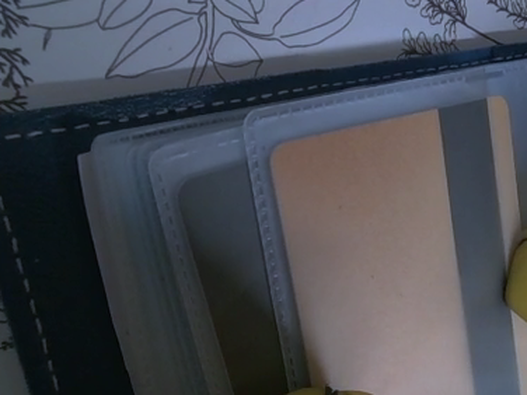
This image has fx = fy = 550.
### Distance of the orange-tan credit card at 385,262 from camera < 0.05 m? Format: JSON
{"result": false}

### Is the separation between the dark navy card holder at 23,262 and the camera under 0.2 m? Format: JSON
{"result": true}

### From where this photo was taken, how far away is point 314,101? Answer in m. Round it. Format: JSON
{"result_m": 0.09}

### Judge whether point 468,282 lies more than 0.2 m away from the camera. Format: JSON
{"result": false}

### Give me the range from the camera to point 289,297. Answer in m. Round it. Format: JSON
{"result_m": 0.09}

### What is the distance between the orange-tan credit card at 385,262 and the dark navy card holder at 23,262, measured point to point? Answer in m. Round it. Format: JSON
{"result_m": 0.06}

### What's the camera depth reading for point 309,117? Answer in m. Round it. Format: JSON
{"result_m": 0.09}

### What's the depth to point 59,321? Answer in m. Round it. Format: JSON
{"result_m": 0.08}

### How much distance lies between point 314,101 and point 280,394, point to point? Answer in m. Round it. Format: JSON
{"result_m": 0.05}

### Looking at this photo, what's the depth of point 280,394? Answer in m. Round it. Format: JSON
{"result_m": 0.09}

